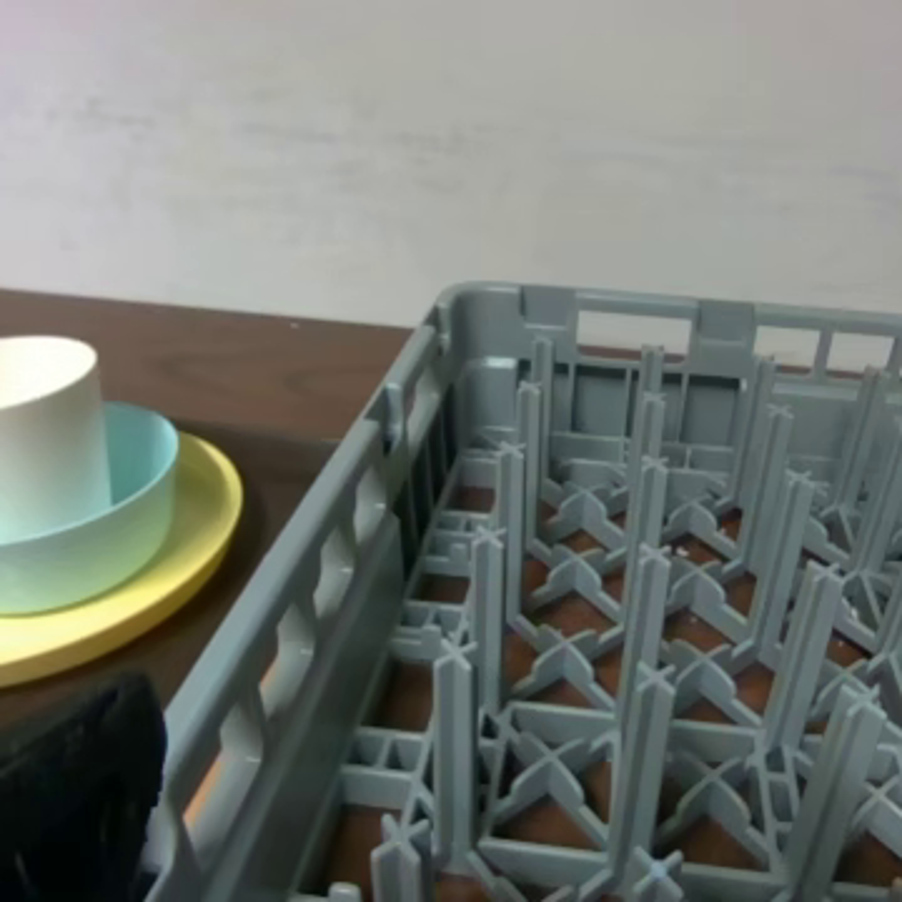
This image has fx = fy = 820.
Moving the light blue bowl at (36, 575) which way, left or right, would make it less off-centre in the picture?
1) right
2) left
1) right
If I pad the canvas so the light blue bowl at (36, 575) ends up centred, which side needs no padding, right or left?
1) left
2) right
2) right
